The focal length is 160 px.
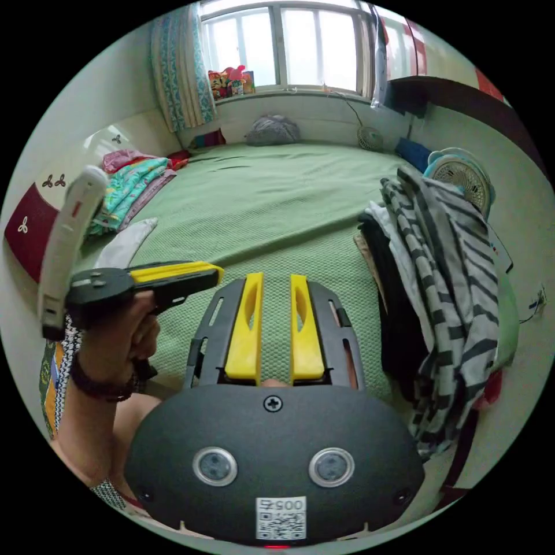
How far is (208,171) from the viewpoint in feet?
2.257

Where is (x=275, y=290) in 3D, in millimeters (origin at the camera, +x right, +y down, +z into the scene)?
(-7, 16, 282)

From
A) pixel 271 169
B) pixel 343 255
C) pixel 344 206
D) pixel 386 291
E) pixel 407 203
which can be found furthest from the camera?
pixel 271 169

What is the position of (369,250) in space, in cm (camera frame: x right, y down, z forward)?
(19.0, -6.5, 30.7)

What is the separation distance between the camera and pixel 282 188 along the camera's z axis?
1.603ft

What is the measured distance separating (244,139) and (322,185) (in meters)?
1.106

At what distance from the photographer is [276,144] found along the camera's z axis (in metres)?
0.931

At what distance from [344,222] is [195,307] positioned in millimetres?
378

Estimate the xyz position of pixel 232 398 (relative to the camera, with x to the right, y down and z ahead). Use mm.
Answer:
(-16, 40, 46)

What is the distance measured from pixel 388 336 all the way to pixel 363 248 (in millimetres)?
190

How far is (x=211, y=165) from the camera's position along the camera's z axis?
761 millimetres

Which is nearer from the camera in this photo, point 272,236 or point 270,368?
point 270,368

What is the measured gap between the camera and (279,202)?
437mm

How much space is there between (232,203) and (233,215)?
0.074 m

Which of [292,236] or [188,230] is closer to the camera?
[292,236]

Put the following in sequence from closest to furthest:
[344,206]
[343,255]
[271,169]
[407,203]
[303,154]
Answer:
[407,203] < [343,255] < [344,206] < [271,169] < [303,154]

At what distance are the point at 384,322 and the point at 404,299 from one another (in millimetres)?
69

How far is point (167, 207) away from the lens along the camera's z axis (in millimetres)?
515

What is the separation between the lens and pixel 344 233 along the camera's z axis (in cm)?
35.4

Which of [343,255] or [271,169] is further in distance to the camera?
[271,169]

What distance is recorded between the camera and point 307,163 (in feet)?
2.163

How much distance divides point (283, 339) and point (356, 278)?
0.582 feet

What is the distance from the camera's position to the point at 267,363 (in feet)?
0.727
